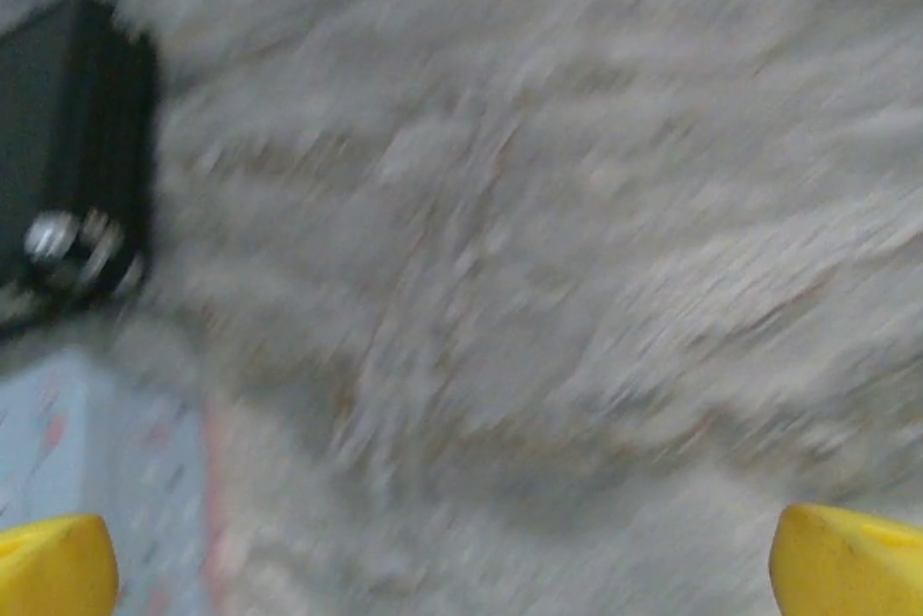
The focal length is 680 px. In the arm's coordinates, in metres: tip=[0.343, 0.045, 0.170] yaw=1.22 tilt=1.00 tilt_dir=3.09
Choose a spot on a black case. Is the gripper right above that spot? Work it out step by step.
Black case: pixel (18, 157)
Going straight down, the gripper lands at: (645, 601)
Gap right in the picture ~ -0.289 m
Gap up in the picture ~ 0.229 m
Picture right, in the arm's axes = (cos(yaw), sin(yaw)) = (cos(1.22), sin(1.22)) = (0.344, 0.939)
Picture up, in the arm's axes = (-sin(yaw), cos(yaw)) = (-0.939, 0.344)
Move = gap right * picture right + gap up * picture up = -0.289 * (0.344, 0.939) + 0.229 * (-0.939, 0.344) = (-0.314, -0.193) m
Target = tip + move = (0.343, 0.045) + (-0.314, -0.193) = (0.029, -0.148) m
Length of the move = sqrt((-0.314)**2 + (-0.193)**2) = 0.369 m
Lined up (within 0.02 m)? 0.369 >= 0.02, so no
